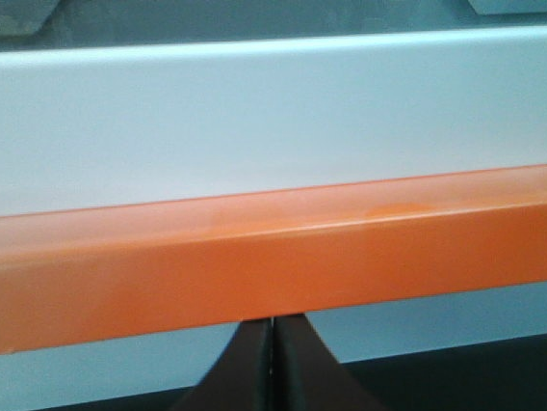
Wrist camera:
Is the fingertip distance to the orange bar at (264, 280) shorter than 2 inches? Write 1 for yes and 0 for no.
1

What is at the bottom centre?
the dark gripper fingers

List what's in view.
orange bar, pale smooth panels, dark gripper fingers

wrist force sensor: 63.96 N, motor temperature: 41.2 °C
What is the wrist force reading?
63.96 N

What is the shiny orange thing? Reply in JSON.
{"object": "orange bar"}

